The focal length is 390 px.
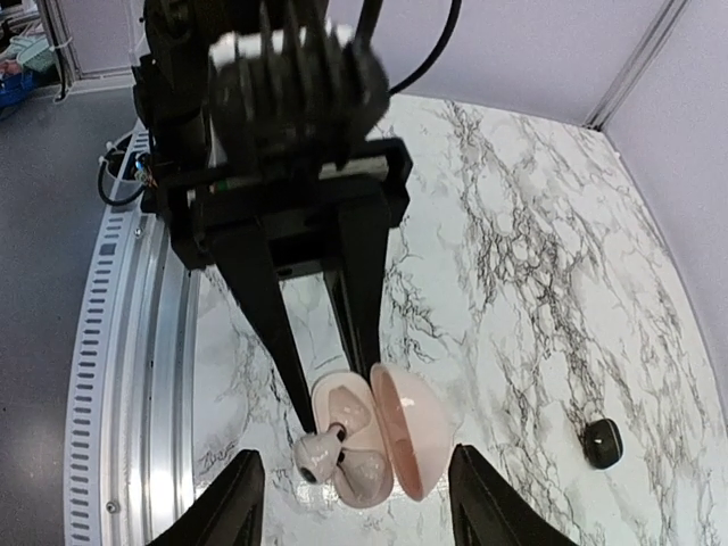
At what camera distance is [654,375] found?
0.396 metres

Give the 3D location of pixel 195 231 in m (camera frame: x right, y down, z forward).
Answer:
(-0.056, -0.014, 0.129)

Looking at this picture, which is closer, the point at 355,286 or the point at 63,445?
the point at 355,286

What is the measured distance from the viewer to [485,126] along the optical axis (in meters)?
0.568

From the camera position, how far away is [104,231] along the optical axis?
1.219 ft

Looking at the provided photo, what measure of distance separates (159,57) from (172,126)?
17.1 cm

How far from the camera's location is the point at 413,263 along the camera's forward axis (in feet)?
1.363

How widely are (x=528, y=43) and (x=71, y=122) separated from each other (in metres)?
0.752

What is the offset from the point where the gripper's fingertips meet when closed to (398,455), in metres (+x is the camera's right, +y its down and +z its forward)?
(0.013, 0.007, 0.022)

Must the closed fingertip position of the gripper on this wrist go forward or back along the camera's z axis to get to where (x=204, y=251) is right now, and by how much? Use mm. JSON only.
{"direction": "forward", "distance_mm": 63}

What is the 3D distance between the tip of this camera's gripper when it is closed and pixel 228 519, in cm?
3.7

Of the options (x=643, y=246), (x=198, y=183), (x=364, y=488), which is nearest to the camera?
(x=364, y=488)

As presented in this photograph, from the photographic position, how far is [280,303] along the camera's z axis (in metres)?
0.131

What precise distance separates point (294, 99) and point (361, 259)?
0.249 ft

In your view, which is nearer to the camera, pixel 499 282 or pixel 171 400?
pixel 171 400

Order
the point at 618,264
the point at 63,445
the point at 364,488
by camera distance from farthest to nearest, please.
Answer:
the point at 618,264 → the point at 63,445 → the point at 364,488

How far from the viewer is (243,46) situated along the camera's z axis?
73 millimetres

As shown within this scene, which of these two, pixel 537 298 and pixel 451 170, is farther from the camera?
pixel 451 170

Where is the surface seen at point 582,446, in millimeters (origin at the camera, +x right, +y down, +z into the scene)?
(242, 186, 339)

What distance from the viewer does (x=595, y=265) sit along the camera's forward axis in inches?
18.36

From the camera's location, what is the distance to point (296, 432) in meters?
0.311

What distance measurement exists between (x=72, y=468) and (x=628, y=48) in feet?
3.393

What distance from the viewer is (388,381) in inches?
4.63

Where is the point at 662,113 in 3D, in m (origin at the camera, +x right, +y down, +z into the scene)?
(0.573, -0.293, 0.532)

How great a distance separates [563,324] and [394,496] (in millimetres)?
272

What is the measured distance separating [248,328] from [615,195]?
0.609 m

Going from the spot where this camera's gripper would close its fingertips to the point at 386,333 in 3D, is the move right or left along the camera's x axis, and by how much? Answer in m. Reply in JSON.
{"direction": "right", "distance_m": 0.029}
